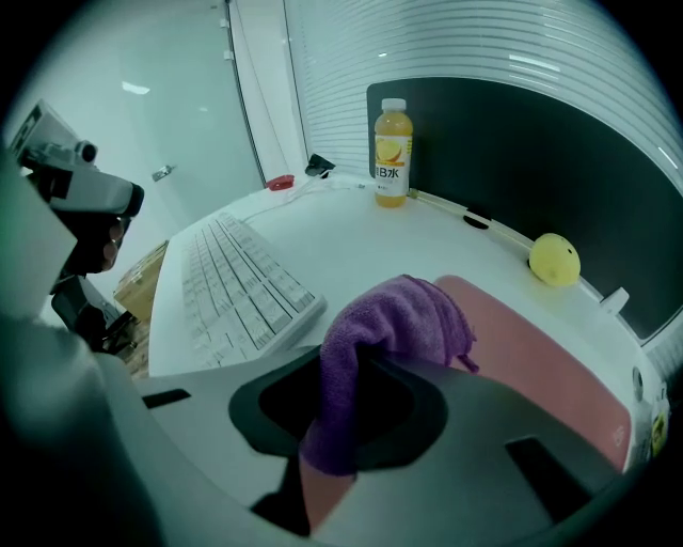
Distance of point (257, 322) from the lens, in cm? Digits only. 12.6
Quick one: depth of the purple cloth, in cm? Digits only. 9.6
